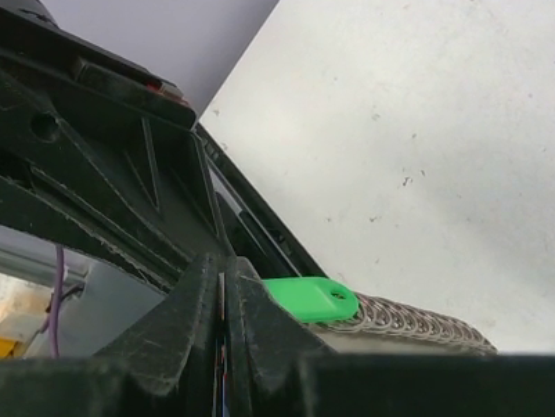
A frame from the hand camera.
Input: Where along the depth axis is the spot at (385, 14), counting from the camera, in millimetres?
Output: 566
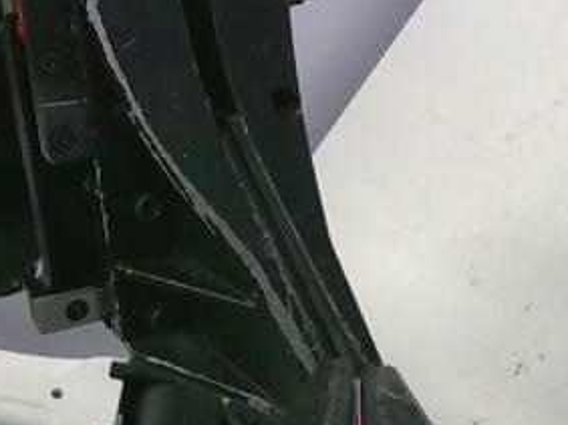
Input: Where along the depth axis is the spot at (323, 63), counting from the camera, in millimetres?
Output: 814
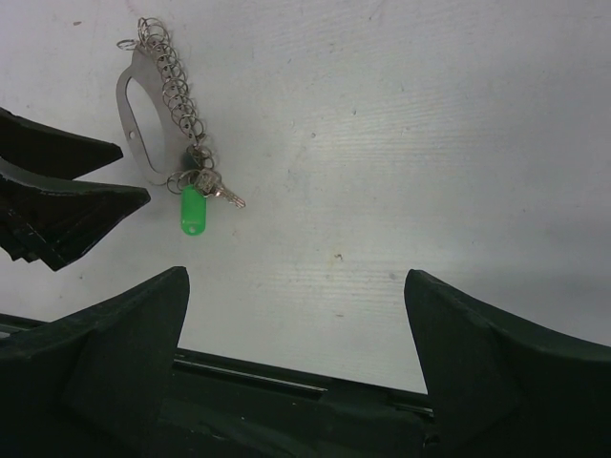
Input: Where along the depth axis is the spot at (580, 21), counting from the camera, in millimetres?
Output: 231
